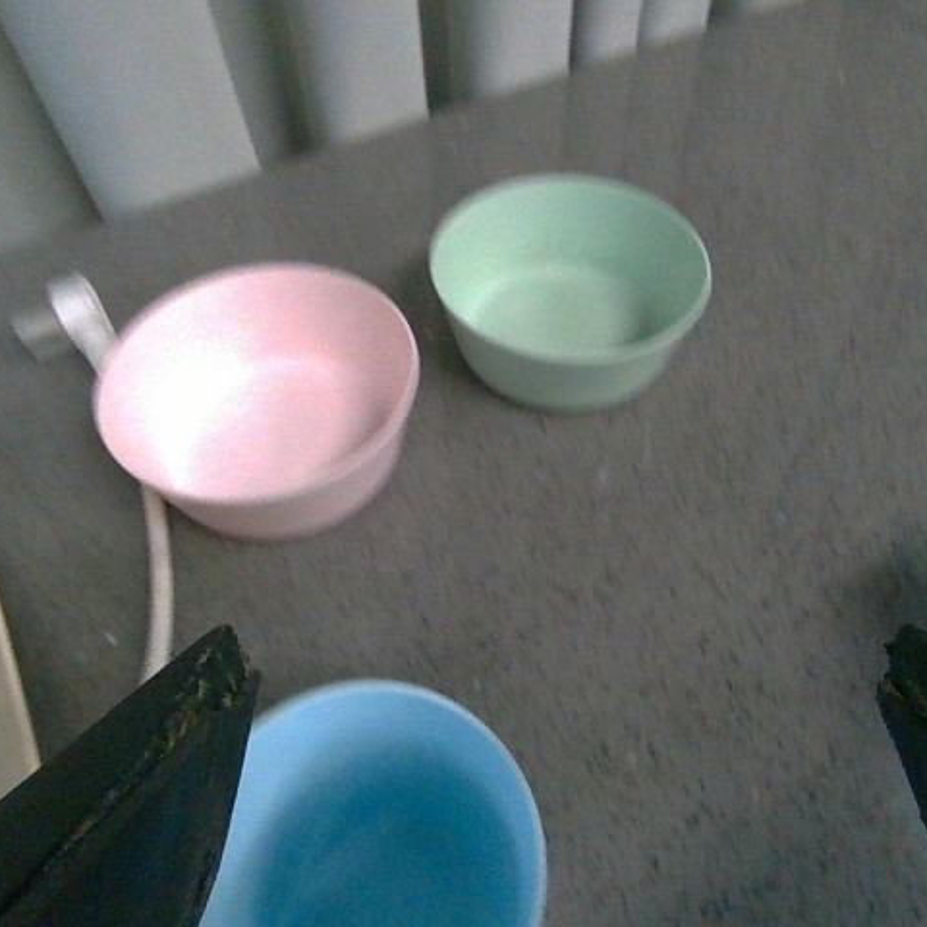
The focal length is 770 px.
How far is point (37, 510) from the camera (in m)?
0.309
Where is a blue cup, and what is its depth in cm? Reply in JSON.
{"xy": [393, 841], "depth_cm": 22.0}
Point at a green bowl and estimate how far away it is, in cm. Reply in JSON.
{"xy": [572, 280], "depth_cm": 38.9}
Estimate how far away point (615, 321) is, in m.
0.370
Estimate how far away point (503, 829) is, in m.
0.180
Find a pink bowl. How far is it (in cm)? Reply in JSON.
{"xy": [255, 394], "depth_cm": 34.1}
